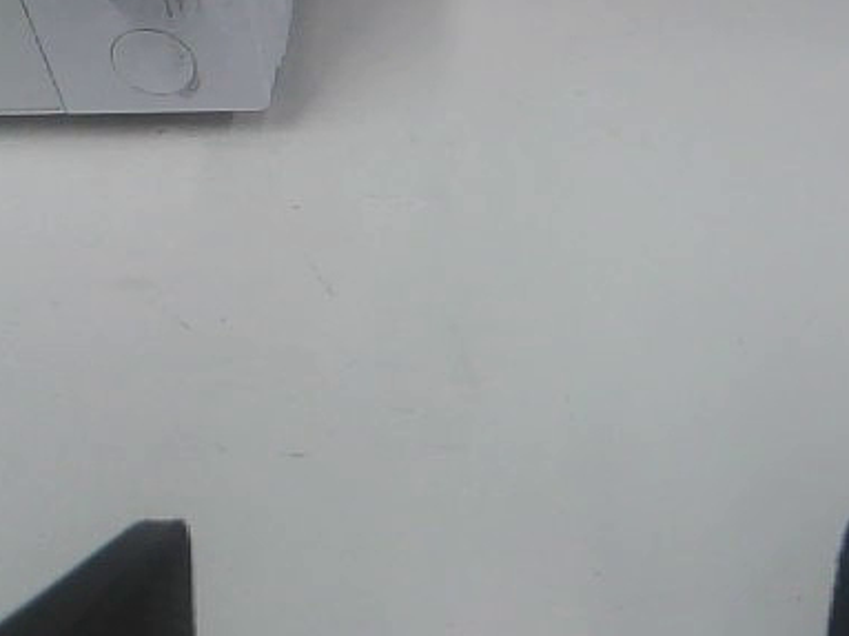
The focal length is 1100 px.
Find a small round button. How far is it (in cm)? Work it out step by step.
Pixel: (154, 60)
Opposite edges: (114, 62), (193, 62)
Size in the image = 193 - 114 = 79 px
True size ≈ 3.4 cm
Depth = focal length * true size / size in the image = 1100 * 3.4 / 79 = 47.3 cm
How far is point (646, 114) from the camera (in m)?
0.539
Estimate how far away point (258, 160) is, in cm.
51.5
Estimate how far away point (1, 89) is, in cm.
49.8
